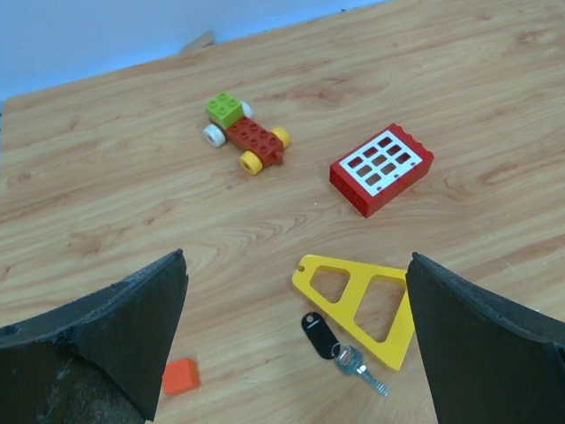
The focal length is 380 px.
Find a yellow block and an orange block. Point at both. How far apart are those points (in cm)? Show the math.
Yellow block: at (390, 351), depth ≈ 34.0 cm
Orange block: at (179, 374), depth ≈ 33.1 cm
Difference across the image ≈ 18.7 cm
Depth difference = 34.0 - 33.1 = 0.9 cm
Total distance = √(difference across the image² + depth difference²) = √(18.7² + 0.9²) = 18.7 cm
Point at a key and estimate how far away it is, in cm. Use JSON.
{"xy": [349, 361], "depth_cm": 34.9}
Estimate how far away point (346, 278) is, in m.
0.39
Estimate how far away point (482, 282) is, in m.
0.38
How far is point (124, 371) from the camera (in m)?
0.10
